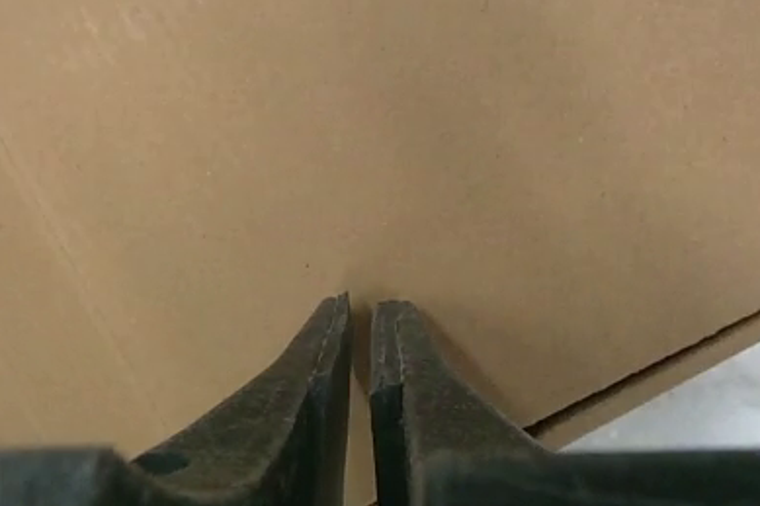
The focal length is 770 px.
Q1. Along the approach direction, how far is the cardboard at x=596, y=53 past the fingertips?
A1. Approx. 3.4 centimeters.

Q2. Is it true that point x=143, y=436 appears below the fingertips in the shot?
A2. Yes.

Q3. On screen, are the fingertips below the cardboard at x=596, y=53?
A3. Yes.

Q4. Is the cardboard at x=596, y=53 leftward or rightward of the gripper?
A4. Right, as far as I can tell.

